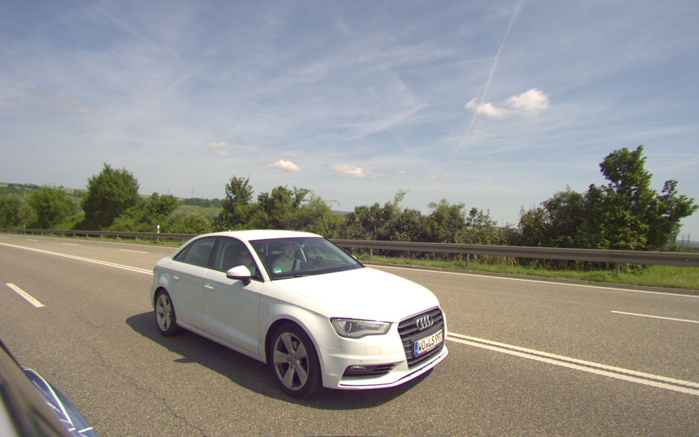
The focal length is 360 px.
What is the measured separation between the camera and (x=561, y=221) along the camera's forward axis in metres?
12.1

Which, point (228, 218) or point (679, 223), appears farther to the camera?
point (228, 218)

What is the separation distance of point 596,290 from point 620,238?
3.43 m

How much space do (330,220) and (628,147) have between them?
12.7 metres

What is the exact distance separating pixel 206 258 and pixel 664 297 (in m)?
9.09

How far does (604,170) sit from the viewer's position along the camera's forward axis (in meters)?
11.7

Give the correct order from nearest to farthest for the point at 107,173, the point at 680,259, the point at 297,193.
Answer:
the point at 680,259
the point at 297,193
the point at 107,173

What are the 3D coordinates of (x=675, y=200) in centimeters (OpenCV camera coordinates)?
(997, -49, 1091)

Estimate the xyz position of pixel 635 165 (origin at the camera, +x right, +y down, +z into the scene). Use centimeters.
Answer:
(917, -158, 1144)

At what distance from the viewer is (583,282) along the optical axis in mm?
9291

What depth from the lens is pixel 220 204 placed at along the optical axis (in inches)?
1101

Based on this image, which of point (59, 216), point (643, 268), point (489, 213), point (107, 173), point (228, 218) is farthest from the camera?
point (59, 216)

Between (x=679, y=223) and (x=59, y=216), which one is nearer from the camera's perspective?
(x=679, y=223)

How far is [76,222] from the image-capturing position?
4912 centimetres

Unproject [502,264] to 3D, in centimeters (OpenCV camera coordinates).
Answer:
(514, 148, 1175)

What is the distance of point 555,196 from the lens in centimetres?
1294

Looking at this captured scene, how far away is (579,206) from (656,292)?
468cm

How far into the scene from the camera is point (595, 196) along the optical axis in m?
11.9

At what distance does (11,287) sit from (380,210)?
45.2 feet

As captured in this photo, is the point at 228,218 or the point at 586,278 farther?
the point at 228,218

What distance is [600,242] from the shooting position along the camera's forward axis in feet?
37.0

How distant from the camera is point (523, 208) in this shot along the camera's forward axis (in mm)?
14336

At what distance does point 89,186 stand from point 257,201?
28.6 m
